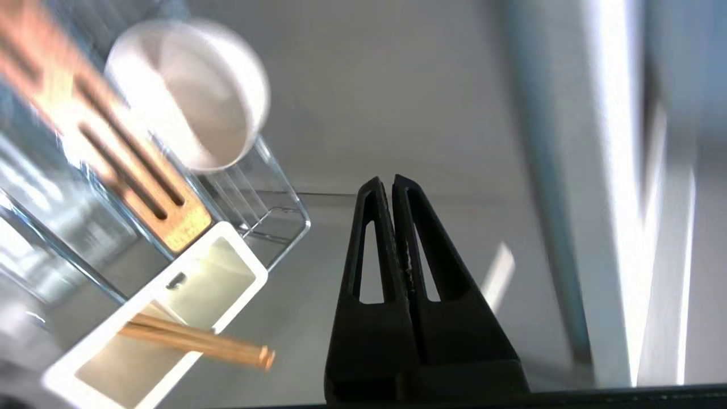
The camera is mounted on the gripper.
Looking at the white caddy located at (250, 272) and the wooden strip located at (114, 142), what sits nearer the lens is the wooden strip.
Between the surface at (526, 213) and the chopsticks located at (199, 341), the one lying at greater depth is the surface at (526, 213).
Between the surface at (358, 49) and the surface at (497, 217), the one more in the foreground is the surface at (358, 49).
